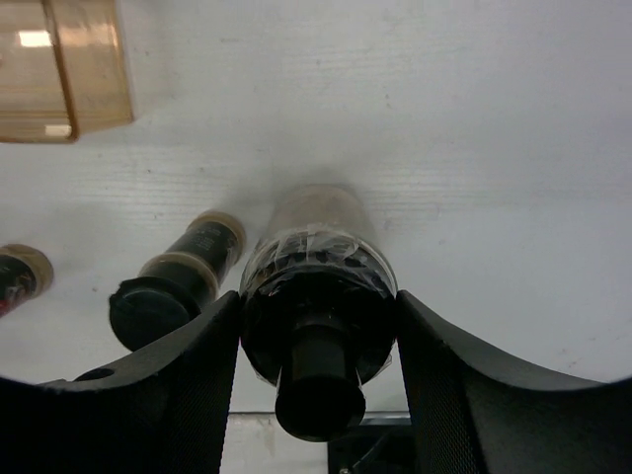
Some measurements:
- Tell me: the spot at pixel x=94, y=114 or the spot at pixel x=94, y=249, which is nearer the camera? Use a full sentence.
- Between the spot at pixel x=94, y=249 and the spot at pixel x=94, y=114, the nearer to the camera turns out to be the spot at pixel x=94, y=114.
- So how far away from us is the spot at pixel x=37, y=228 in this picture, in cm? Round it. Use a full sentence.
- The camera's distance to the spot at pixel x=37, y=228 comes out to 26 centimetres.
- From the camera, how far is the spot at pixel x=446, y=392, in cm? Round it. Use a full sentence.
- Measured from the camera, the spot at pixel x=446, y=392 is 9 centimetres away.
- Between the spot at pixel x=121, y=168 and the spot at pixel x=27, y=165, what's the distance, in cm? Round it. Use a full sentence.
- A straight line from the spot at pixel x=121, y=168 to the spot at pixel x=27, y=165 would be 6 centimetres long.
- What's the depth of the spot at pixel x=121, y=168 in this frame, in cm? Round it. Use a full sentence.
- From the look of it, the spot at pixel x=121, y=168 is 24 centimetres from the camera.
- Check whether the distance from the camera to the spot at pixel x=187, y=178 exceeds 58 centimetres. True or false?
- false
